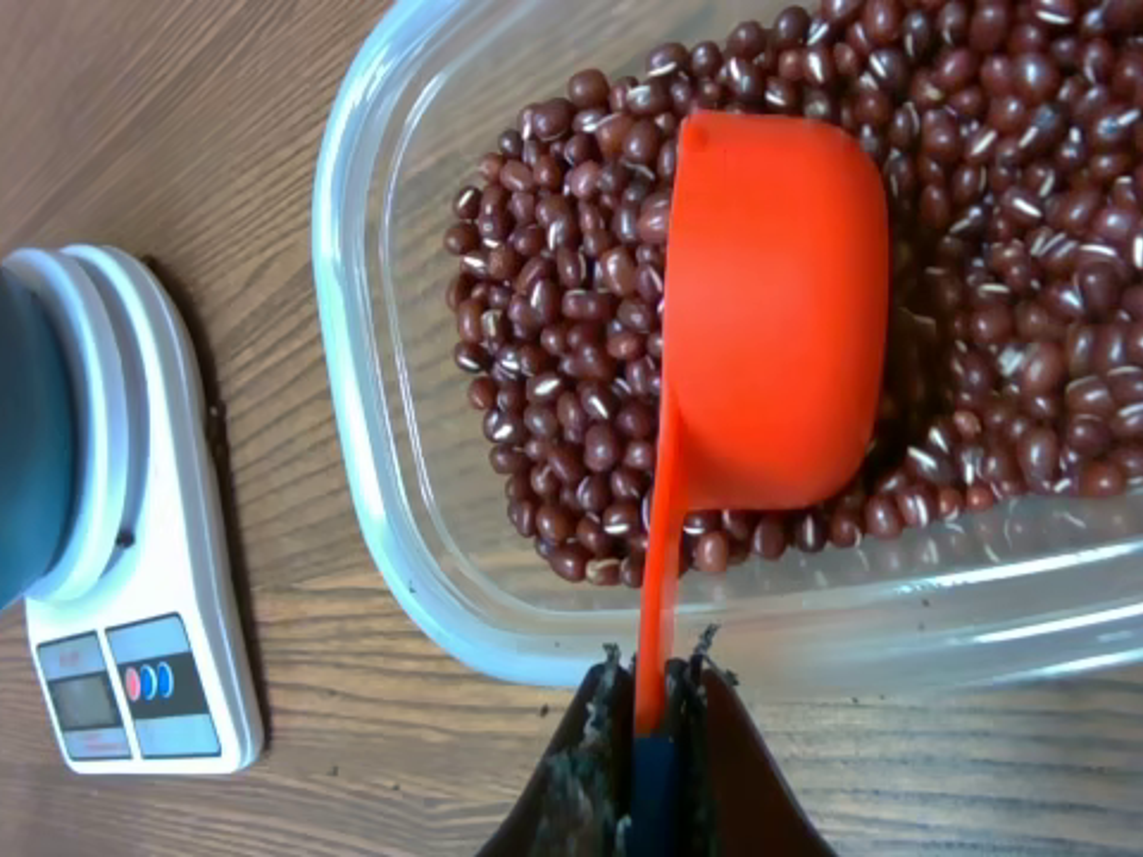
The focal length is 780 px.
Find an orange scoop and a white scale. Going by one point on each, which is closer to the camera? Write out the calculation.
Orange scoop: at (779, 227), depth ≈ 10.4 cm
White scale: at (134, 639), depth ≈ 29.9 cm
Comparison: 10.4 < 29.9
Closer to the camera: orange scoop
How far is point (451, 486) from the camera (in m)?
0.142
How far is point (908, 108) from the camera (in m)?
0.128
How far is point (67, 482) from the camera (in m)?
0.272
